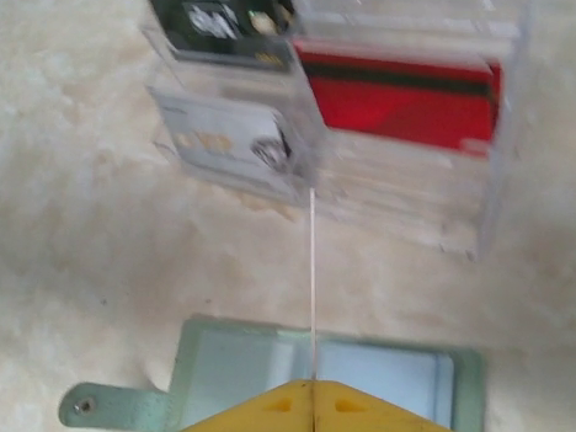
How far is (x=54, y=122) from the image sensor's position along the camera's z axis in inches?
15.70

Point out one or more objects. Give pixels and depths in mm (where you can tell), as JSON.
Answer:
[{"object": "clear divided tray", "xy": [424, 196]}, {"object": "black card", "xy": [208, 9], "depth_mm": 248}, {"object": "red card", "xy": [399, 95], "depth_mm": 206}]

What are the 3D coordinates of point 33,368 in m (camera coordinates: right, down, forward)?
(-0.161, 0.097, 0.312)

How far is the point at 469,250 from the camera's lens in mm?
226

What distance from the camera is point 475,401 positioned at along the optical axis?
201 millimetres

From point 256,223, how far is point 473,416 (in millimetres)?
151

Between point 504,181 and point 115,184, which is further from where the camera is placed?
point 115,184

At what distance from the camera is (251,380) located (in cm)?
24.1

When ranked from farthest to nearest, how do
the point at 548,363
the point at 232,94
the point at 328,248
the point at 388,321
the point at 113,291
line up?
the point at 113,291 > the point at 232,94 > the point at 328,248 > the point at 388,321 > the point at 548,363

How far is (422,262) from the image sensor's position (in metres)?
0.234

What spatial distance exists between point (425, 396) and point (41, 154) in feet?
1.112

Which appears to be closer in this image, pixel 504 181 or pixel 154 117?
pixel 504 181

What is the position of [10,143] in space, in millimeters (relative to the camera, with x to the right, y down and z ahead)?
(-231, -60, 413)

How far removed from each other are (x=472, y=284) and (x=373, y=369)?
60 mm

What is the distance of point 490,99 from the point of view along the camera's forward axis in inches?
7.20

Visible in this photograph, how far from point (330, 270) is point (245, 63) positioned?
0.389 feet

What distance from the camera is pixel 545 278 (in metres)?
0.208

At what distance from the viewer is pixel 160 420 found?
0.254 m
